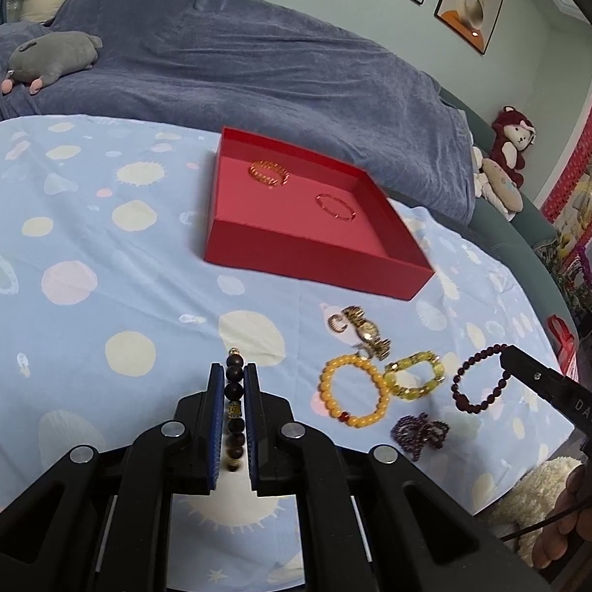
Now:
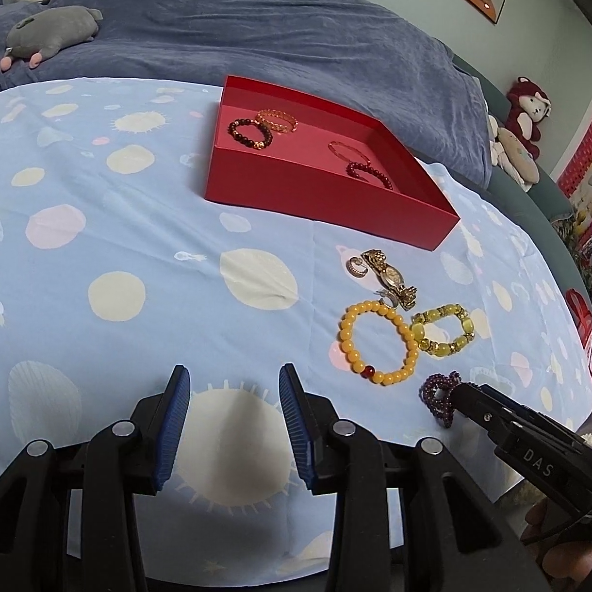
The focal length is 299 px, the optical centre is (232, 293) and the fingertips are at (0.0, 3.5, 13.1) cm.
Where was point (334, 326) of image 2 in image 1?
[315, 379]
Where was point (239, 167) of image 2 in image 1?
[236, 234]
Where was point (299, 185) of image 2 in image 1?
[288, 251]
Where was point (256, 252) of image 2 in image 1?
[250, 314]
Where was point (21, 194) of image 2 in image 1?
[32, 244]
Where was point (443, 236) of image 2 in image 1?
[419, 288]
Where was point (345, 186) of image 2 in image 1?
[329, 250]
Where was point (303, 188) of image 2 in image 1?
[291, 254]
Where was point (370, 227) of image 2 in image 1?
[352, 283]
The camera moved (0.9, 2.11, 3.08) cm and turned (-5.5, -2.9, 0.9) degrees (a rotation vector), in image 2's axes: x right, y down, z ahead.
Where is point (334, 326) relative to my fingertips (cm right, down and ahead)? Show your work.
In image 1: (315, 379)
Lens distortion: too large to triangulate
Depth by eye ≈ 18.2 cm
Right of the camera ≈ 6.5 cm
Down from the camera ≈ 2.1 cm
From the fingertips = (right, down, depth) - fingertips = (6.5, 2.1, 18.2) - (0.0, 3.5, 13.1) = (6.5, -1.4, 5.1) cm
Is that point where the fingertips would close? no
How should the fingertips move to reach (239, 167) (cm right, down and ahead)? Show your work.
In image 1: (236, 234)
Lens distortion: too large to triangulate
Depth by eye ≈ 19.9 cm
Right of the camera ≈ 0.5 cm
Down from the camera ≈ -9.0 cm
From the fingertips = (right, down, depth) - fingertips = (0.5, -9.0, 19.9) - (0.0, 3.5, 13.1) = (0.5, -12.5, 6.8) cm
Is that point where the fingertips would close? no
